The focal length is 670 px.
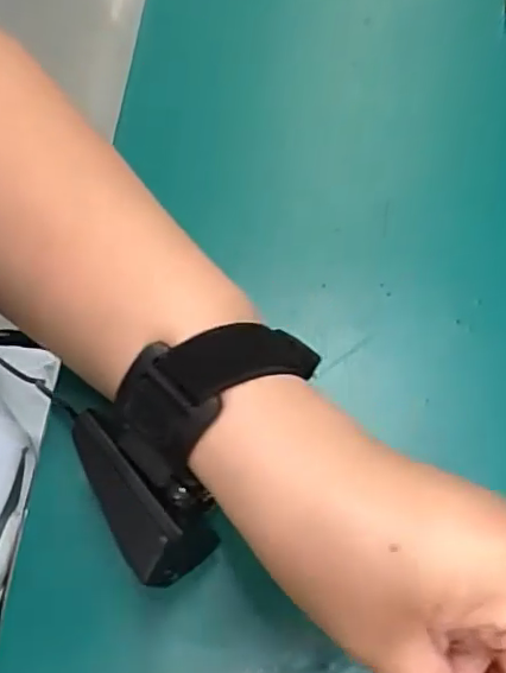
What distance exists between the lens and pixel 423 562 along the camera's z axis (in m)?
0.183

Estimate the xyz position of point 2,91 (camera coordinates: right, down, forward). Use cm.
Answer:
(-9.7, -9.2, 26.7)

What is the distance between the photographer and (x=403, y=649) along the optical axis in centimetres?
19.3

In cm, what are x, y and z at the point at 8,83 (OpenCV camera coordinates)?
(-9.5, -9.6, 26.8)

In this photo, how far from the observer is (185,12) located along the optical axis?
4.093ft

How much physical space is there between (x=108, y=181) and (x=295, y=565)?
0.521 ft

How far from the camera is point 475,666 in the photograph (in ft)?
0.703

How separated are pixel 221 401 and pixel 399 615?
83 mm

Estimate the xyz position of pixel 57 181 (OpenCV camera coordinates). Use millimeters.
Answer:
(-74, -57, 257)

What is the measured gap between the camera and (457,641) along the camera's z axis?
0.220m

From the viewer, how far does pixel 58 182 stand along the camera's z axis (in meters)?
0.257

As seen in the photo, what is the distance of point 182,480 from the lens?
229 mm

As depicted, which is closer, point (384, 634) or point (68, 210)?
point (384, 634)

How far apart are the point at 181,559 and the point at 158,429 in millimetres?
56

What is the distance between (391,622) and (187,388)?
0.094 meters

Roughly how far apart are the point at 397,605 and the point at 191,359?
0.320ft

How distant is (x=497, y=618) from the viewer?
0.592ft

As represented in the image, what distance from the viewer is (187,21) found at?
127.2cm

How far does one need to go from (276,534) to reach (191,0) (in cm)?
120.0
